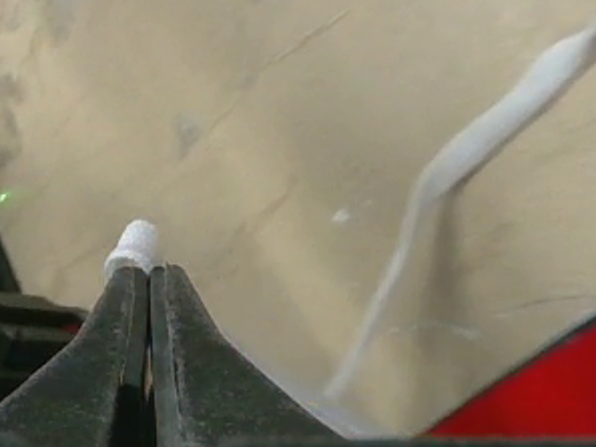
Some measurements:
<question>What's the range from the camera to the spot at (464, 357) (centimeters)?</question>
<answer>26.4 cm</answer>
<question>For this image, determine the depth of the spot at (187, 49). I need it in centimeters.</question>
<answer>33.4 cm</answer>
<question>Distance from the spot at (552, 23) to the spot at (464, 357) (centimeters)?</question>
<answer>9.7 cm</answer>
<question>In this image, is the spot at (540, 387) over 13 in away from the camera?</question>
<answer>no</answer>
